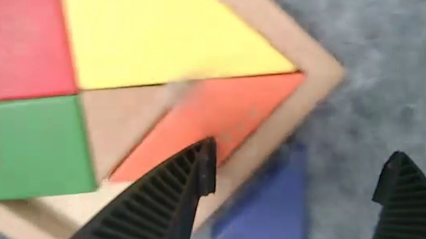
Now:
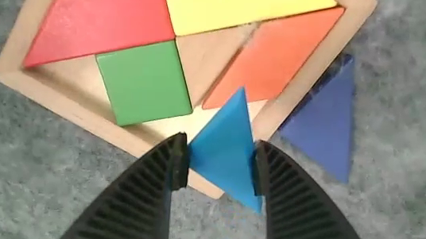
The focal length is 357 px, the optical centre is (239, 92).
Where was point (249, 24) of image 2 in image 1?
[181, 82]
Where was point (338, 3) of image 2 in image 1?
[298, 68]
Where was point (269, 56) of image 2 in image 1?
[203, 126]
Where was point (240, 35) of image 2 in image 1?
[167, 95]
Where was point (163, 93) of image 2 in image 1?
[56, 161]
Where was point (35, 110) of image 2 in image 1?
out of view
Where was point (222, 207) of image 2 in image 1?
out of view
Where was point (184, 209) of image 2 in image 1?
out of view
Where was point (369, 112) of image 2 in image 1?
[327, 202]
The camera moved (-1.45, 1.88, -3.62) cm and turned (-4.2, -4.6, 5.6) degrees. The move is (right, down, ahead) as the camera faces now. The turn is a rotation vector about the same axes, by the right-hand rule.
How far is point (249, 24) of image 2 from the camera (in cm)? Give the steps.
Match in image 1: (181, 82)
Lens distortion: small
Corrected for the turn = (181, 82) rotated by (4.2, 4.6, -5.6) degrees = (208, 60)
Shift in x = 208 - 249 = -41 px
Pixels from centre = 208 - 239 = -31 px
Depth = (focal length * move right - pixels from centre * move ahead) / shift = (357 * (-1.45) - (-31) * (-3.62)) / (-41) = (-517.65 - 112.22) / (-41) = -629.87 / (-41) = 15.4 cm
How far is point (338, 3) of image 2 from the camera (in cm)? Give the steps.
Match in image 1: (298, 68)
Lens distortion: small
Corrected for the turn = (298, 68) rotated by (4.2, 4.6, -5.6) degrees = (324, 34)
Shift in y = 34 - 3 = 31 px
Pixels from centre = 34 - 92 = -58 px
Depth = (focal length * move down - pixels from centre * move ahead) / shift = (357 * 1.88 - (-58) * (-3.62)) / 31 = (671.16 - 209.96) / 31 = 461.2 / 31 = 14.9 cm
